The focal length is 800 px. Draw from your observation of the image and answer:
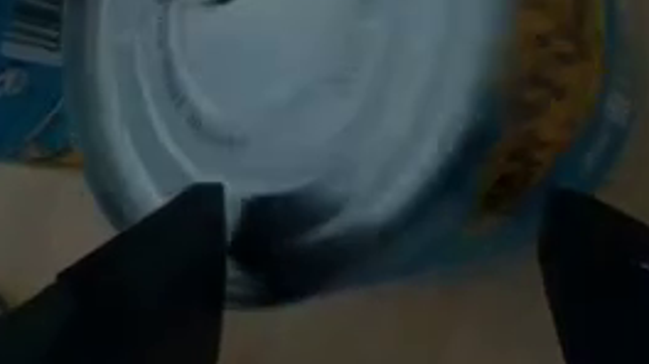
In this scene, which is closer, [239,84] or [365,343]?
[239,84]

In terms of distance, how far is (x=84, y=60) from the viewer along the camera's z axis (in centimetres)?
13.2

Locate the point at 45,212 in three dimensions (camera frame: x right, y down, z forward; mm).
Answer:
(-78, 8, 225)

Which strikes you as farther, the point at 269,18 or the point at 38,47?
the point at 38,47

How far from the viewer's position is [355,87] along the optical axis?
105 mm

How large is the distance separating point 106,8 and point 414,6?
0.185ft

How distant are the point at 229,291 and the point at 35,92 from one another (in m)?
0.085

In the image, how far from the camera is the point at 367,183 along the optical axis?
103 mm

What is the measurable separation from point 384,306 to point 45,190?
11.3 centimetres

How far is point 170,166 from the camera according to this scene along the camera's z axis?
0.393ft

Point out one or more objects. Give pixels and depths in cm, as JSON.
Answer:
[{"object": "teal-labelled can", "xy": [345, 11], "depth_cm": 10.5}]

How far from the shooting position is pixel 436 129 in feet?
0.325

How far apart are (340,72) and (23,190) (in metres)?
0.154

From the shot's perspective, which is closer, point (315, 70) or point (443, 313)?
point (315, 70)

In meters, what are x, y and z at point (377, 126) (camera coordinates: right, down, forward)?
(0.007, -0.007, 0.103)

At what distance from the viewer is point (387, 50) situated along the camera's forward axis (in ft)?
0.336

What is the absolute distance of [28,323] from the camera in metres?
0.069

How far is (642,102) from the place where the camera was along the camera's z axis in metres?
0.139
